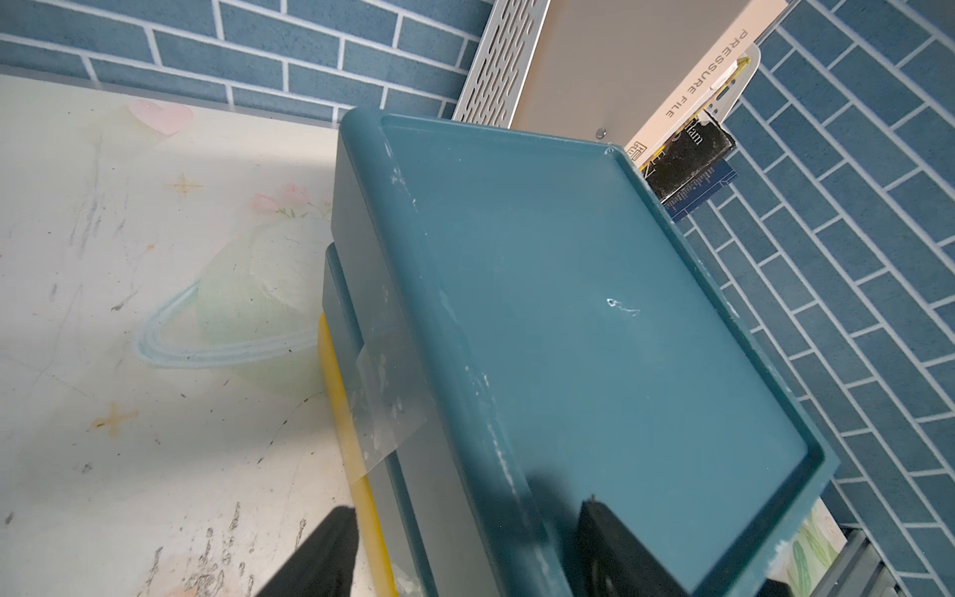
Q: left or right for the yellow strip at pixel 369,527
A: left
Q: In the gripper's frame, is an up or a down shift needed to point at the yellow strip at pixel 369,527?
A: down
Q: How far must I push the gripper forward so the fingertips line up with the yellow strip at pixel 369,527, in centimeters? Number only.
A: 8.7
